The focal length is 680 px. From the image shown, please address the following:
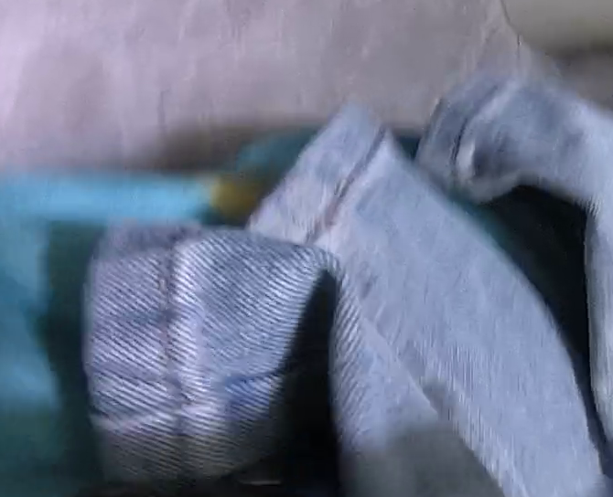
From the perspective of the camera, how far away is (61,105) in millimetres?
478

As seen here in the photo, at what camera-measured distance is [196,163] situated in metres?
0.55

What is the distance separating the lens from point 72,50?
1.567 ft

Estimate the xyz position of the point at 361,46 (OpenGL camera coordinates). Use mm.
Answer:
(48, 198, -648)

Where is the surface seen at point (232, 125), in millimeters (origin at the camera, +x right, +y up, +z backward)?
(-65, 103, -571)

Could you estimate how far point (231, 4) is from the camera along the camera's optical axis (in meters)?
0.56

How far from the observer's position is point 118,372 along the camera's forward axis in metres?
0.14

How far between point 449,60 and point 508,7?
0.425 feet

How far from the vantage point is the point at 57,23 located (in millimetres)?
466

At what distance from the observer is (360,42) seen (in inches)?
25.53

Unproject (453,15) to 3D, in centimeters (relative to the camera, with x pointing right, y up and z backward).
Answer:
(15.4, 26.4, -72.1)

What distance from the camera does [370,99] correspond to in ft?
2.17

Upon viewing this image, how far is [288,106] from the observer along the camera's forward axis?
23.77 inches
